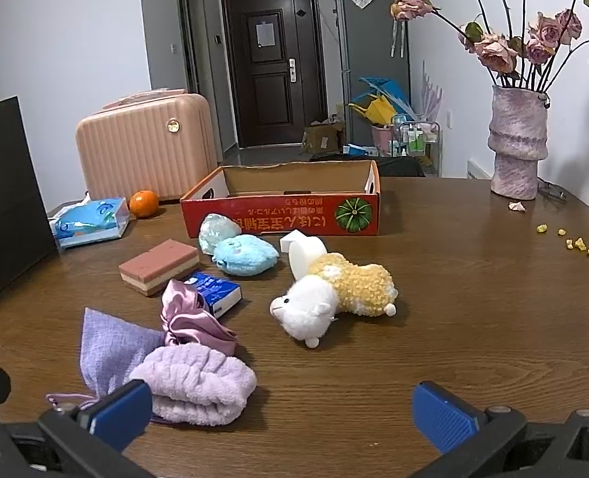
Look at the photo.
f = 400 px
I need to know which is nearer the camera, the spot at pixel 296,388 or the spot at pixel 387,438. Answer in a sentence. Of the spot at pixel 296,388 and the spot at pixel 387,438, the shallower in depth is the spot at pixel 387,438.
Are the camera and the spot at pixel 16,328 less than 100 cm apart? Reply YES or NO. YES
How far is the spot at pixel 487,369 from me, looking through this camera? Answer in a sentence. The image puts the spot at pixel 487,369 at a depth of 35 cm.
